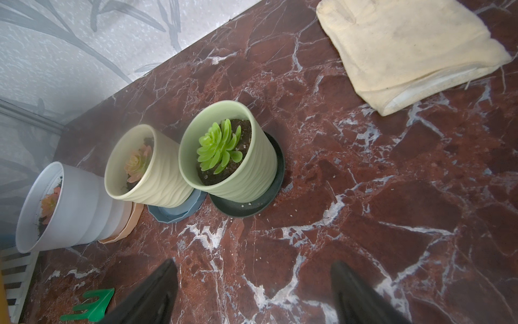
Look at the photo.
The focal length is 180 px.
Let me know if the blue saucer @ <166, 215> or the green pot @ <243, 187> is nearer to the fingertips.
the green pot

